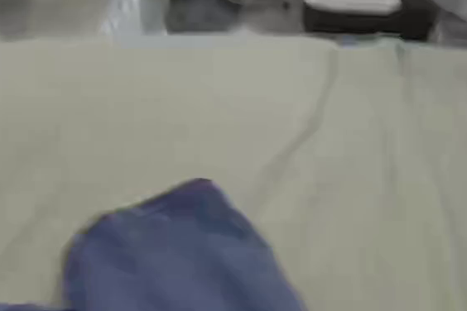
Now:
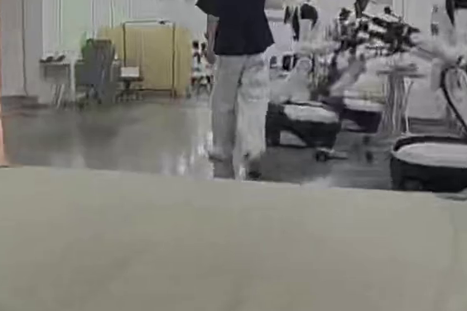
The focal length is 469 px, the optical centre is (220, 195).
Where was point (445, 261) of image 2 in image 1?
[301, 121]
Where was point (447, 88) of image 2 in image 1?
out of view
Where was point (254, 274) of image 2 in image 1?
[34, 155]
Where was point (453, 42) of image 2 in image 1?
out of view
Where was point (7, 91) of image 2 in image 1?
out of view
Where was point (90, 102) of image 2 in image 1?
out of view
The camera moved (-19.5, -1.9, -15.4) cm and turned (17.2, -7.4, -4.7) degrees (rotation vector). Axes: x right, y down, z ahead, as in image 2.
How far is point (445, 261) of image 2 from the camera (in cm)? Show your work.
Same point in image 1: (301, 121)
Lens distortion: too large to triangulate
Depth by eye ~ 71.2 cm
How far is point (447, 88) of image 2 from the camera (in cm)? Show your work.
Same point in image 1: out of view, so can't triangulate
Depth by eye ~ 243.4 cm
